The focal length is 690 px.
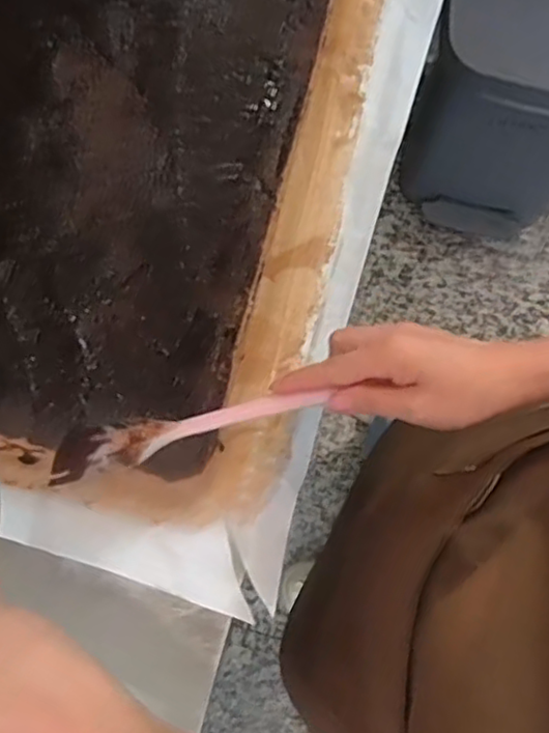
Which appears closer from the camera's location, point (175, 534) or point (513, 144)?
point (175, 534)

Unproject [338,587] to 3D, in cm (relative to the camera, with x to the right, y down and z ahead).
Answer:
(5.7, 20.0, 60.6)

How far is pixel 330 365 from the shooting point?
1.515 ft

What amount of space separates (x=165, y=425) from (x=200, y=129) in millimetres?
257

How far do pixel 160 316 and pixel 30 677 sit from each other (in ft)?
1.063

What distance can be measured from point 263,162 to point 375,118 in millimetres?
128

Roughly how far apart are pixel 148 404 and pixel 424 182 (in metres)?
1.026

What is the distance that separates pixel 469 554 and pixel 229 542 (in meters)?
0.216

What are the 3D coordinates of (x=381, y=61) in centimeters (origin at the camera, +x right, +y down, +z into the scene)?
(9.6, -27.3, 65.9)

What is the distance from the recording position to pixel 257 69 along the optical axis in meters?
0.608

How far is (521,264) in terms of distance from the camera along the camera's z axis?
4.878ft

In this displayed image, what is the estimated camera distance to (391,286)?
1462 mm

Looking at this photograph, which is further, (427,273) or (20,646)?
(427,273)

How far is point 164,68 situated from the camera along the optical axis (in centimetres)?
60.1

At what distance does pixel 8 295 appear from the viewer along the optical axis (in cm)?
55.1

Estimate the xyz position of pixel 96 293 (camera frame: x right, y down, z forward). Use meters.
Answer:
(-0.143, -0.056, 0.554)

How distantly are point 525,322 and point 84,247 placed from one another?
1.106 m

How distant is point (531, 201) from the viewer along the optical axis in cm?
137.8

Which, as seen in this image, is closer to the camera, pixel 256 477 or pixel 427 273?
pixel 256 477

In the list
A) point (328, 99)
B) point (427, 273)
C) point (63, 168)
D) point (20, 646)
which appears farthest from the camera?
point (427, 273)

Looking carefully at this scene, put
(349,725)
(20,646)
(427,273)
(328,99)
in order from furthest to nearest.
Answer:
(427,273)
(328,99)
(349,725)
(20,646)

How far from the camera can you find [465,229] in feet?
4.866

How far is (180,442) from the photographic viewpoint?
49.0 cm
